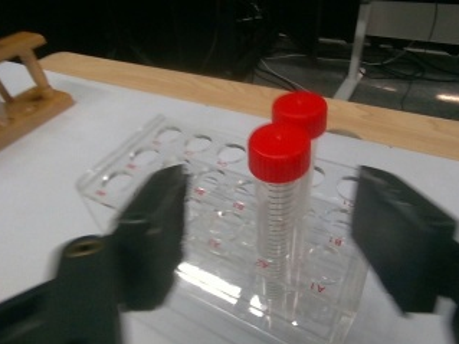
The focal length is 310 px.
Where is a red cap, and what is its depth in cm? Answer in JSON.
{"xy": [279, 140], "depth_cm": 10.2}
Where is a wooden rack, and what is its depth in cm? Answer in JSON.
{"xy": [32, 107], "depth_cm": 36.5}
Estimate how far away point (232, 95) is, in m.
0.417
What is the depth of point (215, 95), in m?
0.420
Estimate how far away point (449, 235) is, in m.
0.064
